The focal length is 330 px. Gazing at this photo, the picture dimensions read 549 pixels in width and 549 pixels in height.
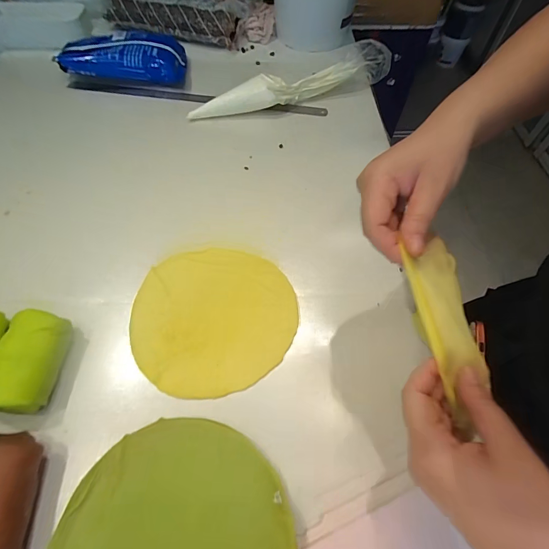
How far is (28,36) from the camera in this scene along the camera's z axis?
71.9cm

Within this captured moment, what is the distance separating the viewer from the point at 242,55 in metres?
0.735

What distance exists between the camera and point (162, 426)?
1.090ft

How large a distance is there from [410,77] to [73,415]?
135.8 centimetres

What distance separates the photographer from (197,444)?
32.8cm

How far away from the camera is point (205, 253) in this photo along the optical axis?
0.450m

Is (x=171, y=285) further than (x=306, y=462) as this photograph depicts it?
Yes

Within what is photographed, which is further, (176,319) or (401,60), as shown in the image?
(401,60)

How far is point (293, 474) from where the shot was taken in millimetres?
327

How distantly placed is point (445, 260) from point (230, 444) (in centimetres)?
26.6

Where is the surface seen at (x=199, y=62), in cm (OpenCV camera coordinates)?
(-16.9, -48.0, 73.9)

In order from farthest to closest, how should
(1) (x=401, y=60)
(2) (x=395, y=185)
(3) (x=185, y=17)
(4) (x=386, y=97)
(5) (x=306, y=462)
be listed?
(4) (x=386, y=97) → (1) (x=401, y=60) → (3) (x=185, y=17) → (5) (x=306, y=462) → (2) (x=395, y=185)

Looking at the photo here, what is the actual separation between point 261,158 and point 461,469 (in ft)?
1.654

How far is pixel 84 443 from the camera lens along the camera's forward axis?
33.1 centimetres

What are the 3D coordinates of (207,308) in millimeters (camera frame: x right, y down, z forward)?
(-86, 44, 415)

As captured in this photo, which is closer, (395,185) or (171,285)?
(395,185)

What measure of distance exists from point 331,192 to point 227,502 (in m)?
0.434

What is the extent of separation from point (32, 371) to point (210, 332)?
18.1 centimetres

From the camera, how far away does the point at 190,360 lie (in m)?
0.375

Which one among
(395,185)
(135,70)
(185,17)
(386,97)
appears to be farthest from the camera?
(386,97)

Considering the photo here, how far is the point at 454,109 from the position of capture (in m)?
0.270

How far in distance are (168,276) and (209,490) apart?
25.0cm

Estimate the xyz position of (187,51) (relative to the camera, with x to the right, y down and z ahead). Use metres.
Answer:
(-0.194, -0.499, 0.730)
